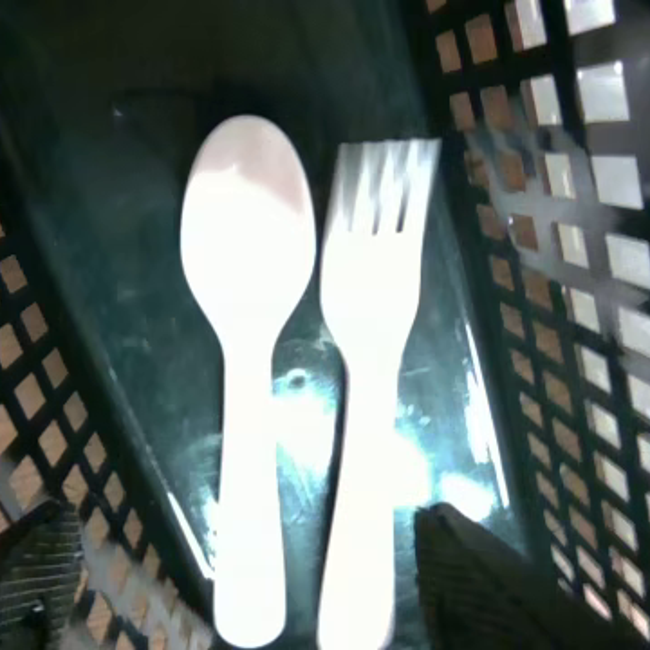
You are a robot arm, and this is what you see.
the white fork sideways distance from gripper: 3.5 cm to the right.
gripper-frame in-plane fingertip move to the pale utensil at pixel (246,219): 0.3 cm to the right; 3.3 cm up.
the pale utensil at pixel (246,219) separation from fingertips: 7.6 cm.
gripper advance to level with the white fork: 6.8 cm.
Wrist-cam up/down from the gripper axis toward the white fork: Up.
